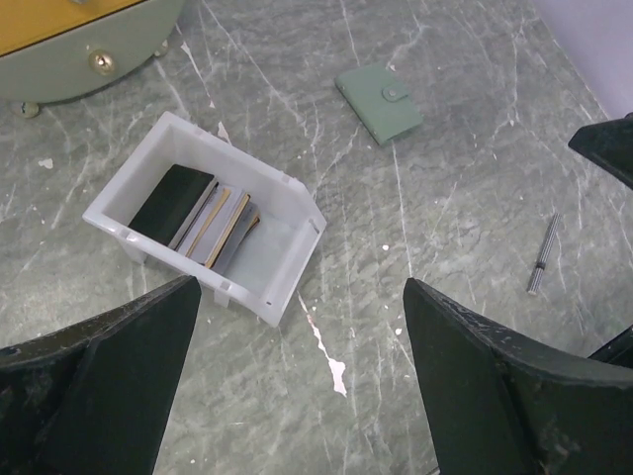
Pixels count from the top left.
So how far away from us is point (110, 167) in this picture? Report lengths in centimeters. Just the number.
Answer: 39.6
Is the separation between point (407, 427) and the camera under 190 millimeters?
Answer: no
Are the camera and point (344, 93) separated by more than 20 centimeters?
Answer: yes
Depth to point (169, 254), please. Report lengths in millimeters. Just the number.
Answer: 307
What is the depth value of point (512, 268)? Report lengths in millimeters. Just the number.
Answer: 482
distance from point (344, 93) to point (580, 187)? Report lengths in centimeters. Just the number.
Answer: 37.1
